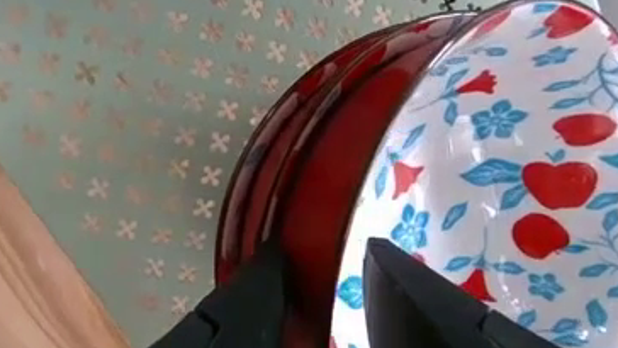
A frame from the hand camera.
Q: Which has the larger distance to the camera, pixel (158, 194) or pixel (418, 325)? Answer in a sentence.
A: I'd go with pixel (158, 194).
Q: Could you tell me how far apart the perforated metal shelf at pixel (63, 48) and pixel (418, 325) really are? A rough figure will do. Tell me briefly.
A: ~14 cm
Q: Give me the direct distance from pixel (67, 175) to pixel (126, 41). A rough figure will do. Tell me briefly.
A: Roughly 5 cm in a straight line.
